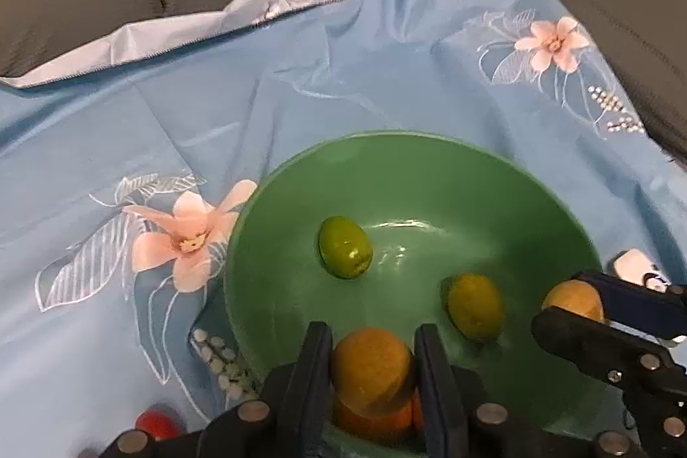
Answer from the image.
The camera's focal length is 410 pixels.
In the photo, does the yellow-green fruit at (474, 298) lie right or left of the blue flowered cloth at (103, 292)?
Right.

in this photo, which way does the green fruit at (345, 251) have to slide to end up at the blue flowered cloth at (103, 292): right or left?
Left.

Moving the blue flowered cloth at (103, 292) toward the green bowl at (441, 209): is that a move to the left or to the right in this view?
Right.

